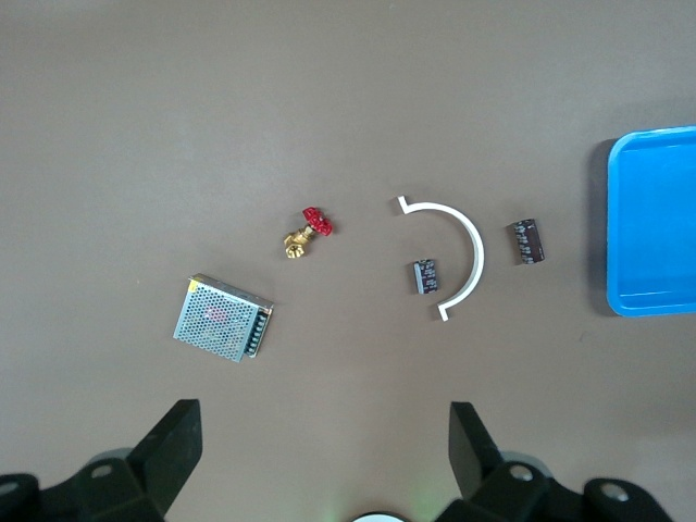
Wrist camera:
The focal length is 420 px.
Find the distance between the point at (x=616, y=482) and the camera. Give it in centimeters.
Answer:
Approximately 9.9 centimeters
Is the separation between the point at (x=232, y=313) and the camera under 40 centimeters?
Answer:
No
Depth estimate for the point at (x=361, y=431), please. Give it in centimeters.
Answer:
Approximately 69.8 centimeters
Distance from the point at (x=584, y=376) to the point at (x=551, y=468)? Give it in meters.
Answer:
Approximately 0.167 meters
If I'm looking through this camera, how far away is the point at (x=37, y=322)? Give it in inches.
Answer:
Approximately 27.0 inches
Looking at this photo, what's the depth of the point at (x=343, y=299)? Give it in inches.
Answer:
Approximately 26.0 inches
